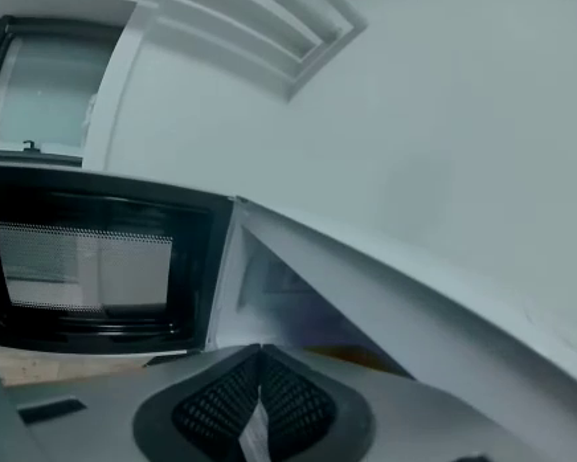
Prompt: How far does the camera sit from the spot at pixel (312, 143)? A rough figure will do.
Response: 98 centimetres

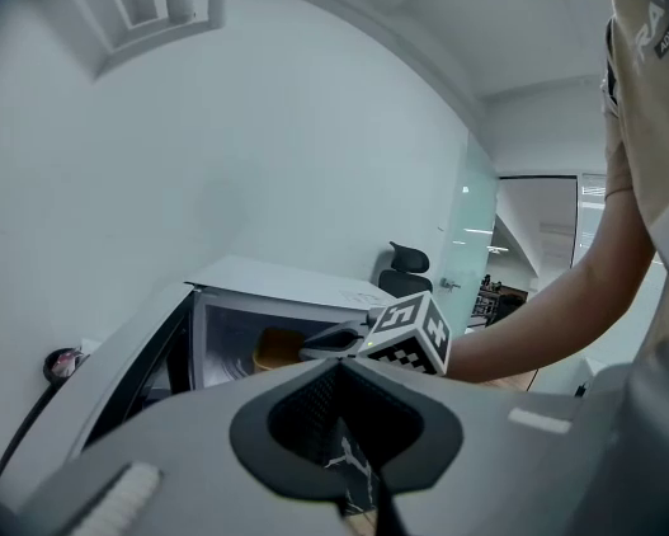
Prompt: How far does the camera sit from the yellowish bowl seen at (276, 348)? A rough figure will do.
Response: 42 centimetres

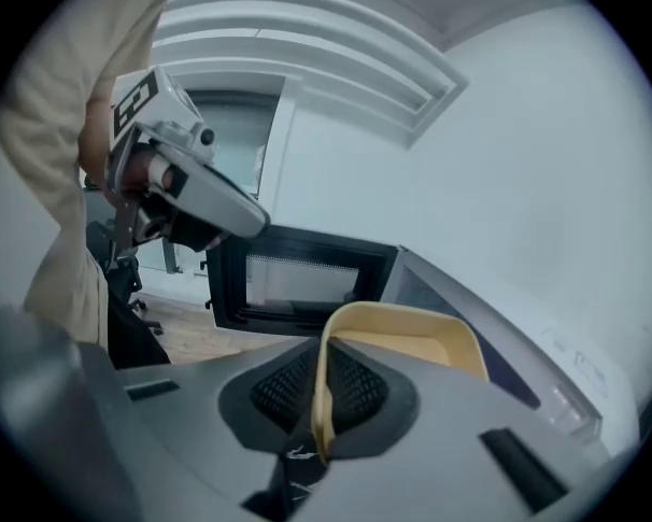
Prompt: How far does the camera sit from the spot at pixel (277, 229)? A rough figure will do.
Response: 25 centimetres

